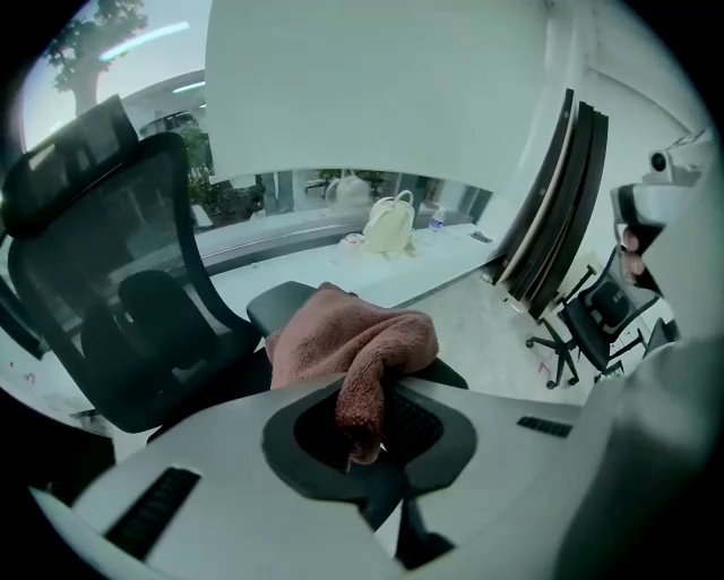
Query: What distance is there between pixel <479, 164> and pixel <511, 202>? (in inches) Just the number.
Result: 27.3
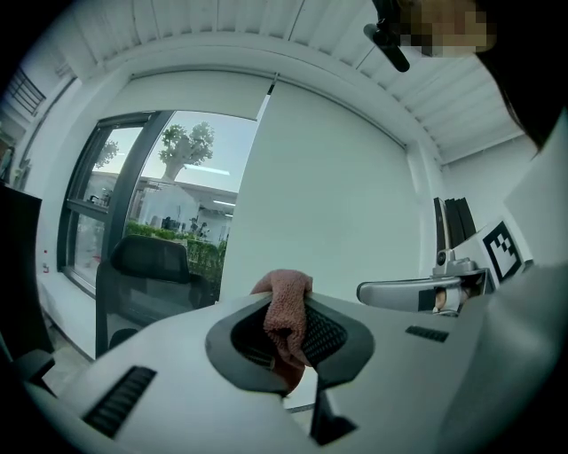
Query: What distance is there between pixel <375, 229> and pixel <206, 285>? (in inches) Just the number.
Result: 45.6
